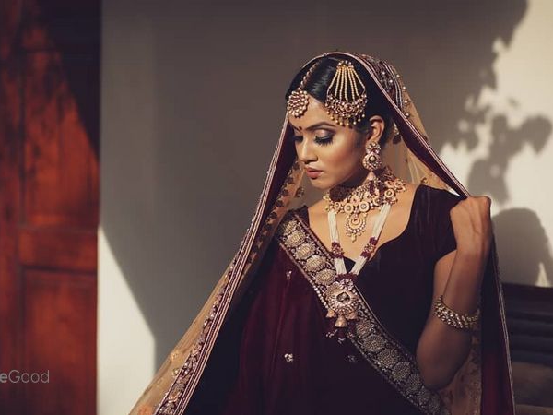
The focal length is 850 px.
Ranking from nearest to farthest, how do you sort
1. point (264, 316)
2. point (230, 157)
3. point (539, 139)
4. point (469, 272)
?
point (469, 272)
point (264, 316)
point (539, 139)
point (230, 157)

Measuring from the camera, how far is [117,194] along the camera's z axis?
3723 mm

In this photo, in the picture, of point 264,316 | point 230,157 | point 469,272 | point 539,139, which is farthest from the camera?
point 230,157

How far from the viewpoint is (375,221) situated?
7.01 ft

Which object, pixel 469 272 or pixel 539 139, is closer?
pixel 469 272

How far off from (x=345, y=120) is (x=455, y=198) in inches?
12.9

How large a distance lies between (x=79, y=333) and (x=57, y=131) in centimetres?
97

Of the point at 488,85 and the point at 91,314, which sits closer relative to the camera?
the point at 488,85

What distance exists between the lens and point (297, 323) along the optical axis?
2.17 m

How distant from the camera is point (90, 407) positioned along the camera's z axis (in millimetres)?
4020

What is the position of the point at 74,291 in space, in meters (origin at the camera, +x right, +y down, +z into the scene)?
(-0.95, 0.40, 3.99)

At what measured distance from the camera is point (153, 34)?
362 centimetres

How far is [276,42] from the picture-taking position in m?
3.46

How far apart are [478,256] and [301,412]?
59cm

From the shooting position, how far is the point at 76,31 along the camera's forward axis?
392 centimetres

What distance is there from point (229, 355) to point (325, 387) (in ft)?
1.09

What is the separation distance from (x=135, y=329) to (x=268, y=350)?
1.60 meters

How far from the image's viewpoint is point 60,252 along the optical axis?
4.02 m

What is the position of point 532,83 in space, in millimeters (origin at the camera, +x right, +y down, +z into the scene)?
(875, -424, 2957)

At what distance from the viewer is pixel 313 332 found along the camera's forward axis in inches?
84.1

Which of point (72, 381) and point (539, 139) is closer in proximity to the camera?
point (539, 139)

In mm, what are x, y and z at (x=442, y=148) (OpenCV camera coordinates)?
(606, -217, 3139)

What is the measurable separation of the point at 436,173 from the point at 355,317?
41 centimetres
